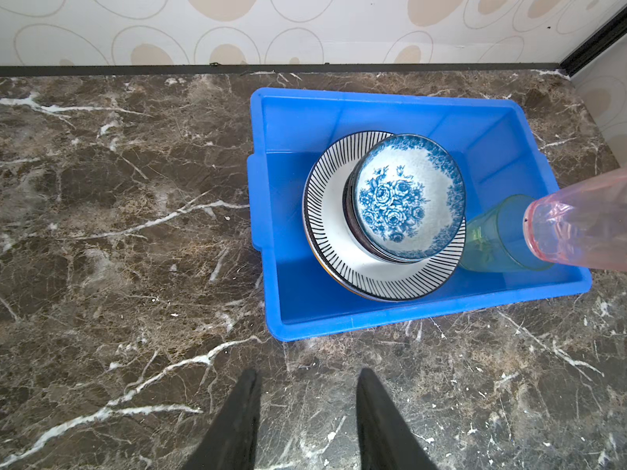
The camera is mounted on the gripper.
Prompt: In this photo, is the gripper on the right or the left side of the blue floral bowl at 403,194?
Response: left

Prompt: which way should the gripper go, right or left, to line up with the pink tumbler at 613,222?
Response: right

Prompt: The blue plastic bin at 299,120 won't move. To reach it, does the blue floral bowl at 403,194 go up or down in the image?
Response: up

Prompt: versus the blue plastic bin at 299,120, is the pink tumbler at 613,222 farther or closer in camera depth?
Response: closer

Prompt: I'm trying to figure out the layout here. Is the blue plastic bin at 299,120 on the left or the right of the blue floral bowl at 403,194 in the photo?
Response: left

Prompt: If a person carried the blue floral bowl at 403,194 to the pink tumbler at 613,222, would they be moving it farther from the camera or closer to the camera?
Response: closer

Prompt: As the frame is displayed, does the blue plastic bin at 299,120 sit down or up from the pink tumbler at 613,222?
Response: up

